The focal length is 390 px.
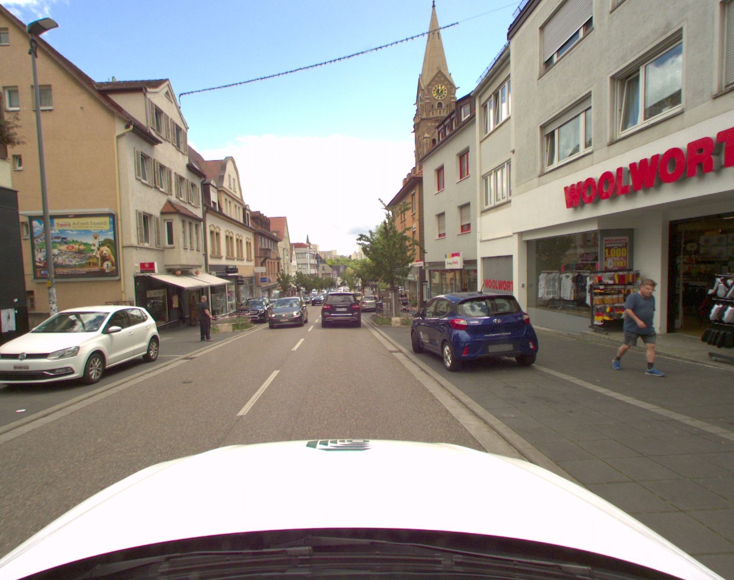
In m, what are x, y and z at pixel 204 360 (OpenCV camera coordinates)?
(-4.25, 1.79, 9.63)

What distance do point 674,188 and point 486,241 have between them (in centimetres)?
996

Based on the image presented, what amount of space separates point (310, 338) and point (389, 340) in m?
2.78

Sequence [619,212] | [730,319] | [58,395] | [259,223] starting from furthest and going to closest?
[259,223]
[619,212]
[730,319]
[58,395]

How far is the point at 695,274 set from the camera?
11.6 metres

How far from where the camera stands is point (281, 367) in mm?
8056

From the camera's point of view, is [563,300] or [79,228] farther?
[79,228]

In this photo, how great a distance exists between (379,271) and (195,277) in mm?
10900

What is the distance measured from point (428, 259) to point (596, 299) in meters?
16.7

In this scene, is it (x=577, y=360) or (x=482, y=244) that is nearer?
(x=577, y=360)

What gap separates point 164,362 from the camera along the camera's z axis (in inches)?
366

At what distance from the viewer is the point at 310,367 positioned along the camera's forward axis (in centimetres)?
797

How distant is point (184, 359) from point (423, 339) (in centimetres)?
622

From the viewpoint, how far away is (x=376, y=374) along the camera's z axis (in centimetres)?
734

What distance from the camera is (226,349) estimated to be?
37.7 feet

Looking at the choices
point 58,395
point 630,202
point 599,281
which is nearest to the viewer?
point 58,395

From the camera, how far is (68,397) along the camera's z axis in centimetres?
599

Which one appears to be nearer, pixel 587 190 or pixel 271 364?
pixel 271 364

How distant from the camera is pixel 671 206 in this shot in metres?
8.76

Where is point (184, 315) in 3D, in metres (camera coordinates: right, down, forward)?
(-10.86, 1.52, 21.93)

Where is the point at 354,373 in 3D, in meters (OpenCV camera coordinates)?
(-0.29, 1.59, 7.45)

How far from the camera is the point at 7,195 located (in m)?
9.59

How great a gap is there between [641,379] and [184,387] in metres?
7.36
